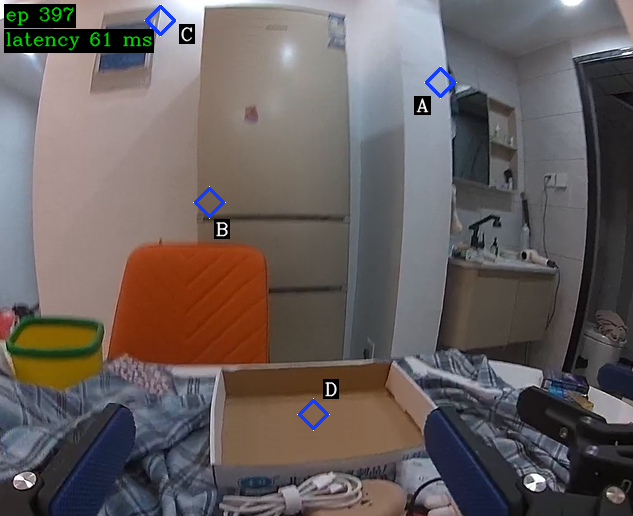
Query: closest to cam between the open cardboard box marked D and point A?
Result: The open cardboard box marked D, it seems.
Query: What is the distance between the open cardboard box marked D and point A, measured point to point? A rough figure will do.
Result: About 1464 mm, straight-line.
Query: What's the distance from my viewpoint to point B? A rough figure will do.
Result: About 1081 mm from the camera.
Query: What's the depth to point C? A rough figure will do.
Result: Around 1366 mm.
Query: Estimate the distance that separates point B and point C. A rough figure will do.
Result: 1213 mm
